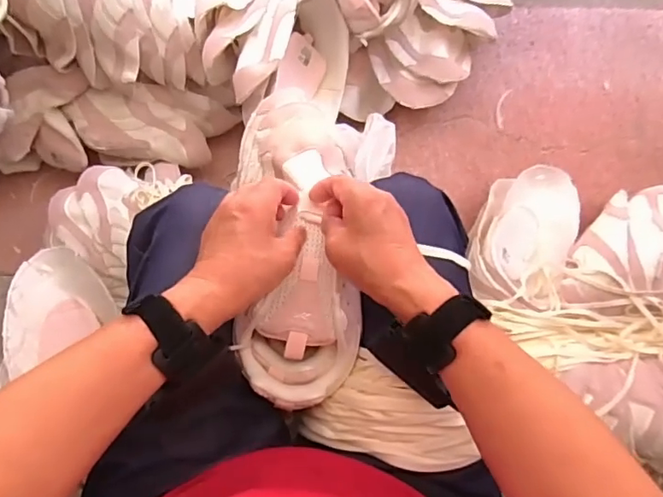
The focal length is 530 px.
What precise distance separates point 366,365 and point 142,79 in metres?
0.57

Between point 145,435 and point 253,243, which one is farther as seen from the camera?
point 145,435

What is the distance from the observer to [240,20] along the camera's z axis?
2.244 feet

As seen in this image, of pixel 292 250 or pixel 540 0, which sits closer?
pixel 292 250

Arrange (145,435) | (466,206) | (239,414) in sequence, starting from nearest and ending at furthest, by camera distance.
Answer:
(145,435) → (239,414) → (466,206)

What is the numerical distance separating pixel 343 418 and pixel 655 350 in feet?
1.81

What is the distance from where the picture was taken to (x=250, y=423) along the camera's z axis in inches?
17.91

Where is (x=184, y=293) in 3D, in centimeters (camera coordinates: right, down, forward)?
(-9.5, 2.9, 33.4)

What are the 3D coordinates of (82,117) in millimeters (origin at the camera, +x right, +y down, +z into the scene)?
(-376, -198, 772)

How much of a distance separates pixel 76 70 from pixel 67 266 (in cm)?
29.2

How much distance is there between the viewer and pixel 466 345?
0.33 metres

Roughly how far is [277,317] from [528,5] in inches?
32.82

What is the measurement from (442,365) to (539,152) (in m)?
0.69

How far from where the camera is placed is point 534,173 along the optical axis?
2.746ft

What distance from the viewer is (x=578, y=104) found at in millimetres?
937

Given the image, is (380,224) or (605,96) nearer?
(380,224)

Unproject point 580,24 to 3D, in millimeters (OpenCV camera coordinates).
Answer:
(439, -397, 961)

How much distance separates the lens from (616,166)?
919 millimetres

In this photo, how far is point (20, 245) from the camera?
868 millimetres

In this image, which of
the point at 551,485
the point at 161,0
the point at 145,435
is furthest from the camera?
the point at 161,0

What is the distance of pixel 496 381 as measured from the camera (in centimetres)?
31.6

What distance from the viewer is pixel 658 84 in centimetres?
93.5

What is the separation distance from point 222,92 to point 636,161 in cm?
70.0
